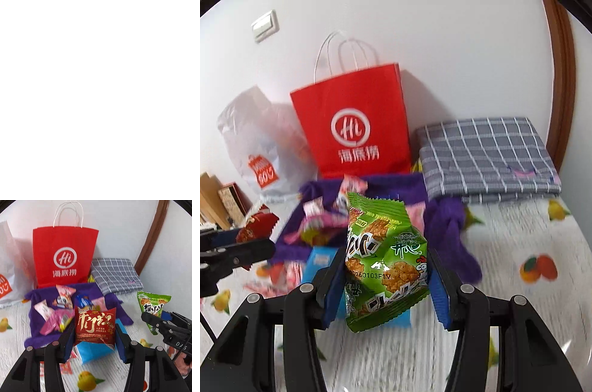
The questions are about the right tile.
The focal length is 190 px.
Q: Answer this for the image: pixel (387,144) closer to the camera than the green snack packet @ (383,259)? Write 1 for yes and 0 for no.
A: 0
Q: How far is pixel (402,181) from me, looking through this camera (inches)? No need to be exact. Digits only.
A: 16
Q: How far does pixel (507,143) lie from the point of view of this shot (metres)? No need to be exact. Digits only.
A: 0.40
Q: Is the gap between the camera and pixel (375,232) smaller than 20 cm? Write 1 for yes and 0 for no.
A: 1
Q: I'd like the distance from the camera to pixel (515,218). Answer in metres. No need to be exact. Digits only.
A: 0.31
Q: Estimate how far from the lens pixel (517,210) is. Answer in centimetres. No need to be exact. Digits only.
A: 33
